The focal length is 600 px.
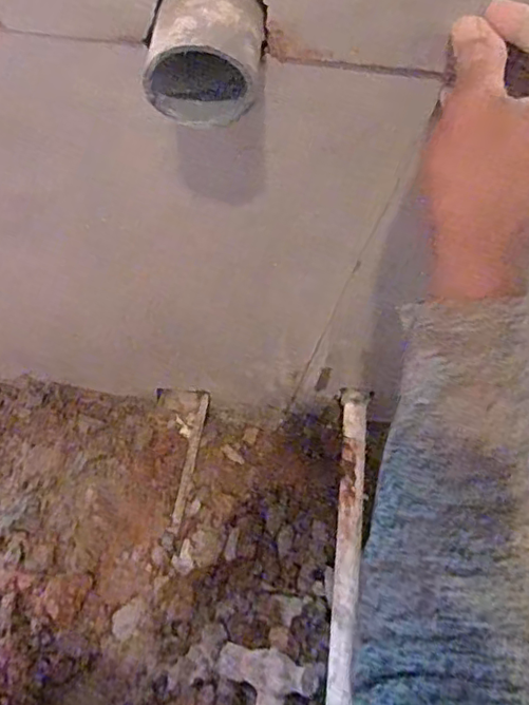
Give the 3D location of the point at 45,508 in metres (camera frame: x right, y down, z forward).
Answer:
(-0.253, 0.173, 0.714)

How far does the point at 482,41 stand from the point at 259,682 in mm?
639

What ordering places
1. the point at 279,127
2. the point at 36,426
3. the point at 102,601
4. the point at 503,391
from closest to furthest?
the point at 503,391 < the point at 279,127 < the point at 102,601 < the point at 36,426

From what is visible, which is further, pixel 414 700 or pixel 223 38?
pixel 414 700

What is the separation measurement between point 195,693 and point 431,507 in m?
0.52

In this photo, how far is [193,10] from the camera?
264 mm

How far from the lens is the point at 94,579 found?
2.324 ft

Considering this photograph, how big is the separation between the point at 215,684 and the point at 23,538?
25.5cm

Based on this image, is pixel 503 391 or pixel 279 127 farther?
pixel 279 127

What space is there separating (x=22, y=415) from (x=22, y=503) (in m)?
0.12

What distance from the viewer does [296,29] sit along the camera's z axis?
29.5cm

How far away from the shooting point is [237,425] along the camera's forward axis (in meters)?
0.84

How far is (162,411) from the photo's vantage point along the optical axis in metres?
0.81

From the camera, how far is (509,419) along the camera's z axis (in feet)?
0.98

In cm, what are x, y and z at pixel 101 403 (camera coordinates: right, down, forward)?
(-22.6, 6.5, 83.5)

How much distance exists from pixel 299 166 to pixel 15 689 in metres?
0.60

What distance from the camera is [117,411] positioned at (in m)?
0.83

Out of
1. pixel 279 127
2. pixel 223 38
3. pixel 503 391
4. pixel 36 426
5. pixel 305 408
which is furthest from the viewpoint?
pixel 305 408

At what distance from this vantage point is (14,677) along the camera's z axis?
0.66 m

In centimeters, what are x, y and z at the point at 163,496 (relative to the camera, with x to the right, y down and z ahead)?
(-12.4, 16.3, 75.0)

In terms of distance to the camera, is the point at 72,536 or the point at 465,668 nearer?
the point at 465,668

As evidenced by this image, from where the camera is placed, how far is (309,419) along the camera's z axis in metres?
0.86
